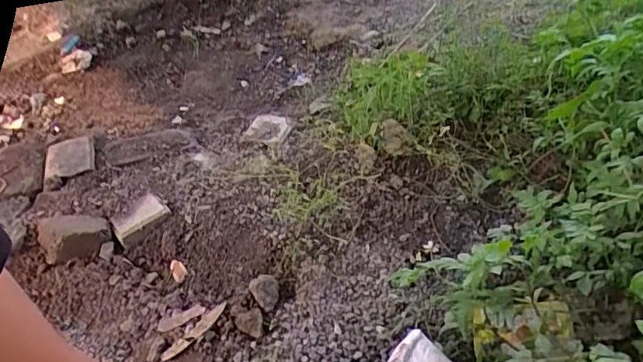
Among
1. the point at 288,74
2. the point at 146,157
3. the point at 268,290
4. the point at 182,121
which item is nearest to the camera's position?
the point at 268,290

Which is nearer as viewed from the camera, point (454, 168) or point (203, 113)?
point (454, 168)

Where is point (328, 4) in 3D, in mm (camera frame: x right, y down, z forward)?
(19, -517, 1494)

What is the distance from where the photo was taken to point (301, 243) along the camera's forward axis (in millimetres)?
843

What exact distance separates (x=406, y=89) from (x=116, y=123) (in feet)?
2.518

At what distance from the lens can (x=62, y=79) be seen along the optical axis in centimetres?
139.3

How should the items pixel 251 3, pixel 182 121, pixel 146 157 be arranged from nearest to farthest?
pixel 146 157 → pixel 182 121 → pixel 251 3

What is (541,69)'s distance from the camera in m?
1.087

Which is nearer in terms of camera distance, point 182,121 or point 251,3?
point 182,121

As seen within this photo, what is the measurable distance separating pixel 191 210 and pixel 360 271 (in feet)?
1.142

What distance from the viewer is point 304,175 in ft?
3.078

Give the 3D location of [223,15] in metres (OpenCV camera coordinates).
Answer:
(-0.312, -0.527, 1.622)

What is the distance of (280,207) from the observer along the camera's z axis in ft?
2.940

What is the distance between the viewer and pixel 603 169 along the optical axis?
720mm

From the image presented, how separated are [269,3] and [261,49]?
20.8 cm

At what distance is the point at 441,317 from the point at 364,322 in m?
0.108

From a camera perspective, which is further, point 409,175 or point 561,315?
point 409,175

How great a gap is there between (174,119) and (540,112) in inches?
32.69

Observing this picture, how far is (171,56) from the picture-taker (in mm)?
1483

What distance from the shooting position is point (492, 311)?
70.1cm

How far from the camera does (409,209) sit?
0.887 m

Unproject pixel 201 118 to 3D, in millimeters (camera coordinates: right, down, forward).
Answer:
(-303, -158, 1288)

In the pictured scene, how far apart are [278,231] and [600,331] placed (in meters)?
0.494
